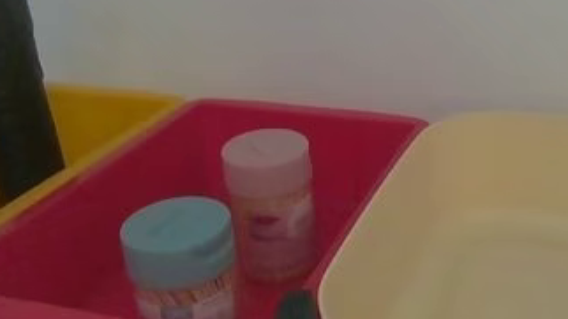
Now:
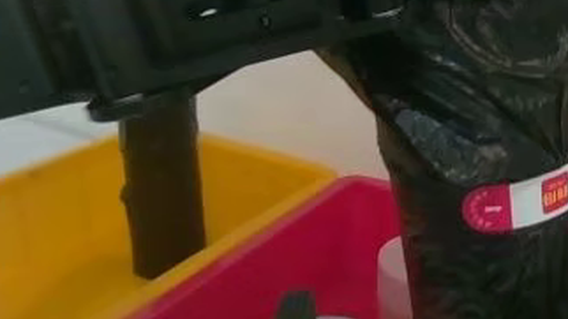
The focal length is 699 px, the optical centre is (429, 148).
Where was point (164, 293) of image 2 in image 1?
[28, 207]
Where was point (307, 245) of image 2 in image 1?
[163, 162]
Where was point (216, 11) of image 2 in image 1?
moved
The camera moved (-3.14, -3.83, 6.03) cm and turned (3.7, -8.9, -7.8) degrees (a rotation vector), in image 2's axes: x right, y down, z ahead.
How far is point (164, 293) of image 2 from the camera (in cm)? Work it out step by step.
Match in image 1: (28, 207)
Lens distortion: small
With the camera's turn undone = (28, 207) rotated by (-3.7, 8.9, 7.8) degrees = (153, 202)
Parallax in y = 202 − 293 = -91 px
Pixels from centre = 202 − 148 = 54 px
Depth = (focal length × move down − pixels from centre × move ahead) ÷ parallax = (699 × (-3.83) − 54 × 6.03) ÷ (-91) = (-2677.17 − 325.62) ÷ (-91) = -3002.79 ÷ (-91) = 33.0 cm
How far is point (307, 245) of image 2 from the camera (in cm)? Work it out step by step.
Match in image 1: (163, 162)
Lens distortion: small
With the camera's turn undone = (163, 162) rotated by (-3.7, 8.9, 7.8) degrees = (278, 178)
Parallax in y = 178 − 245 = -67 px
Pixels from centre = 178 − 148 = 30 px
Depth = (focal length × move down − pixels from centre × move ahead) ÷ parallax = (699 × (-3.83) − 30 × 6.03) ÷ (-67) = (-2677.17 − 180.9) ÷ (-67) = -2858.07 ÷ (-67) = 42.7 cm
